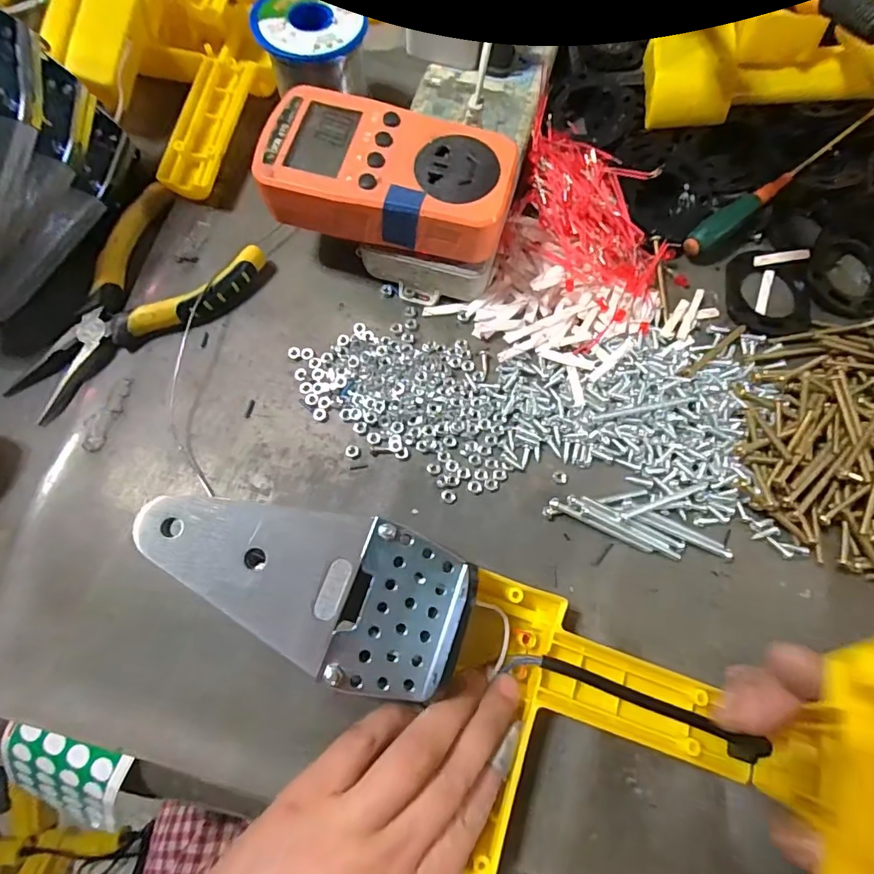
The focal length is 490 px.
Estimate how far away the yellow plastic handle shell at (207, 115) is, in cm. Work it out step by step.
Edges: (230, 57), (178, 195)
Real size ~ 9.6 cm
Size in the image = sqrt((230 - 178)**2 + (195 - 57)**2) = 147 px
Distance = focal length * real size / size in the image = 490 * 9.6 / 147 = 32.0 cm
